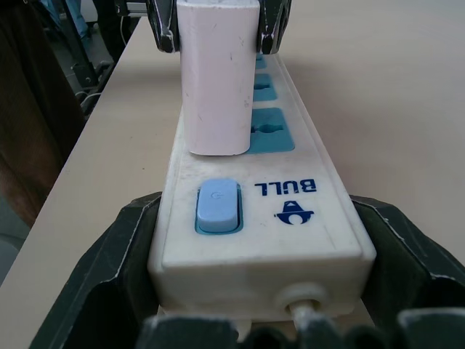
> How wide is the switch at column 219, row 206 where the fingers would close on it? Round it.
About 1 cm across.
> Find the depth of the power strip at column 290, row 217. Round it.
Depth: 8 cm.
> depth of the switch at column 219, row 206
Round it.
8 cm from the camera.
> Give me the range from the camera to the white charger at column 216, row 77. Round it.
That's 9 cm.
